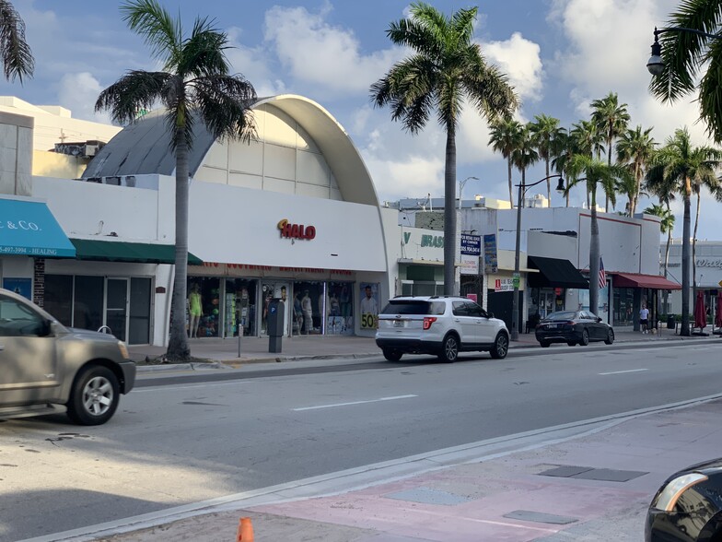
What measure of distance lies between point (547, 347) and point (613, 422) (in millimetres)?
23126

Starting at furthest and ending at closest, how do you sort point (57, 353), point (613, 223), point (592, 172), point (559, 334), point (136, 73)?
point (613, 223) > point (592, 172) > point (559, 334) > point (136, 73) > point (57, 353)

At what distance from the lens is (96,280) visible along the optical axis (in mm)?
26047

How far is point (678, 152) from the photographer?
177 ft

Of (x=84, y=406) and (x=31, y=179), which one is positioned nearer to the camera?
(x=84, y=406)

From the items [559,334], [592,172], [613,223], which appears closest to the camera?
[559,334]

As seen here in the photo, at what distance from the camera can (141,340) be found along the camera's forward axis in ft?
90.2

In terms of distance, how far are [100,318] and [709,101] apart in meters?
17.5

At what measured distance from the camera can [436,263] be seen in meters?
39.8

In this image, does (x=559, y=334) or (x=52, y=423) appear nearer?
(x=52, y=423)

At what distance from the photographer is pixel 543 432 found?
12.6 meters

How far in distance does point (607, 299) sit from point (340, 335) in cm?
2583

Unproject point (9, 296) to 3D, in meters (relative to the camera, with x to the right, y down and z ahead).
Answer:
(-4.20, 0.30, 10.68)

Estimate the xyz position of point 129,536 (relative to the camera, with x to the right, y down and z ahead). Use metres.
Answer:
(-1.75, 2.00, 6.73)

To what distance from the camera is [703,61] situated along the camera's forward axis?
718 inches

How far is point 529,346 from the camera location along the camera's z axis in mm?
36844

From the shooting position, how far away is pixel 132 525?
23.1ft

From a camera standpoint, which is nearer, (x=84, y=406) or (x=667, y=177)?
(x=84, y=406)

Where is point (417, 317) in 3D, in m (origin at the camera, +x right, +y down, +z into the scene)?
(1.51, 1.24, 23.81)

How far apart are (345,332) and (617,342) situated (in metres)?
13.8

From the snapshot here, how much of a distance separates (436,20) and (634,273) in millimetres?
31626

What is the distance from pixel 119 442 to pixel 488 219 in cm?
4431

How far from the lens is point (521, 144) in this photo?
5650cm
